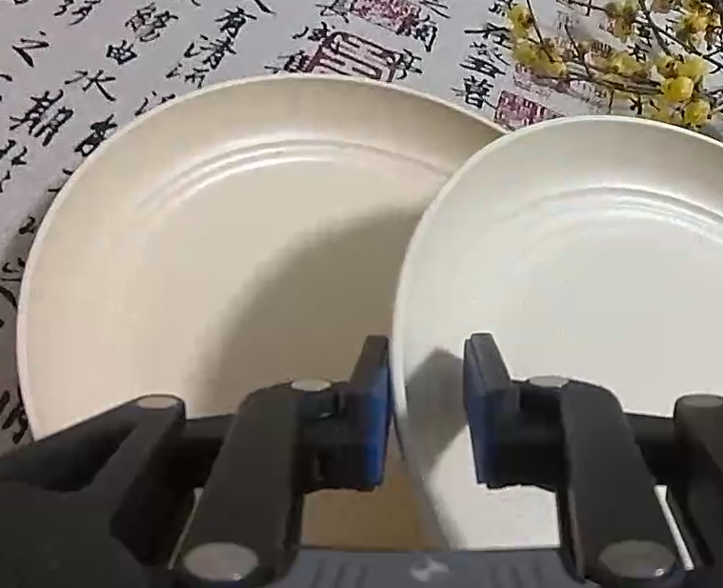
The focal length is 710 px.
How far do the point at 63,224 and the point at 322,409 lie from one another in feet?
0.403

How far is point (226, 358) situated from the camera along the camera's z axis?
0.216 m

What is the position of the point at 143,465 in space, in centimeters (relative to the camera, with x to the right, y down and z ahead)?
(-2.6, 2.1, 8.2)

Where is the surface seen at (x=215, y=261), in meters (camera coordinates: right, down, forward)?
(-0.048, -0.010, 0.232)

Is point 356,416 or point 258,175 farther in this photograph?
point 258,175

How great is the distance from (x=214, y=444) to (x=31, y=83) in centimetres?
21.7

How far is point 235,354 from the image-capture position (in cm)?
21.8

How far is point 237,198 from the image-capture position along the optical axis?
24.3 centimetres

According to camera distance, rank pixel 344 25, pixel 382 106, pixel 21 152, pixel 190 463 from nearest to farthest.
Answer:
pixel 190 463 → pixel 21 152 → pixel 382 106 → pixel 344 25

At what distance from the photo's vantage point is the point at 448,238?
18.5 cm

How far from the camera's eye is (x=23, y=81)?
0.252 meters

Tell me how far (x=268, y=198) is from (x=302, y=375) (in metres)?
0.067

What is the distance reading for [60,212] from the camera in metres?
0.192

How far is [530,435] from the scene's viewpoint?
4.26 inches

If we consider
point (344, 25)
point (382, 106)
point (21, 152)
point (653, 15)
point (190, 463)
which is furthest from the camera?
point (653, 15)

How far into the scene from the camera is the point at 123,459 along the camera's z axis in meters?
0.083

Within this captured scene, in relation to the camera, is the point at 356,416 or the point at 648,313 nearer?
the point at 356,416

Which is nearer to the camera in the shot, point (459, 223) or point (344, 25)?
point (459, 223)

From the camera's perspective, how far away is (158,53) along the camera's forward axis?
280 millimetres

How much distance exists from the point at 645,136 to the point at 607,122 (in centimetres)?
1.8

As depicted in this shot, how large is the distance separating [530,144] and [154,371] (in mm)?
130

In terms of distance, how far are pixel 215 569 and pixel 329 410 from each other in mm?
44

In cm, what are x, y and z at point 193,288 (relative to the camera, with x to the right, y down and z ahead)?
(-5.4, -0.1, 22.4)
